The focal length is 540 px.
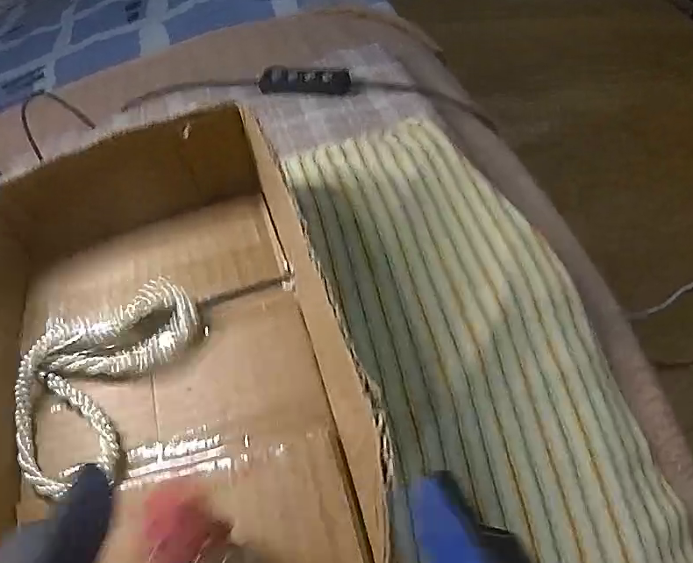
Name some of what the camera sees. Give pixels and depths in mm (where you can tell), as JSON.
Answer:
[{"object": "red-strapped watch", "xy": [194, 562], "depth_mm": 136}, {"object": "necklace", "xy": [96, 350]}]

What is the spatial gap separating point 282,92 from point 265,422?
270mm

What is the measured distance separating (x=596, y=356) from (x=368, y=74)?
26.9cm

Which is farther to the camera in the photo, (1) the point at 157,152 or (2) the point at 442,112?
(2) the point at 442,112

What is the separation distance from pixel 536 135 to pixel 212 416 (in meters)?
0.814

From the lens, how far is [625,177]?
0.797m

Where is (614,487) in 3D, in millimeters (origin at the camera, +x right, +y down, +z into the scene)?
(116, 82, 196)

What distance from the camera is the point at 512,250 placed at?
267 mm

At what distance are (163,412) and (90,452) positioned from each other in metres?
0.041

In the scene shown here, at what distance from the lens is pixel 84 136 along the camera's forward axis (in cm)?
40.6

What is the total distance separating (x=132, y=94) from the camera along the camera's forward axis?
1.433 ft

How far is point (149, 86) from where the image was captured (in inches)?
17.38

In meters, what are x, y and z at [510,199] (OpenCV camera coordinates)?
(0.102, -0.051, 0.322)

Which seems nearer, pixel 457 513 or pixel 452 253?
pixel 457 513

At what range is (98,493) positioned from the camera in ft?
0.280

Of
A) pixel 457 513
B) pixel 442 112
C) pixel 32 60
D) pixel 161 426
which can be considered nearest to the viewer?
pixel 457 513

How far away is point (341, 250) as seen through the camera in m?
0.282

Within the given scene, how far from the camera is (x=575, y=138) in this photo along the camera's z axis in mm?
863
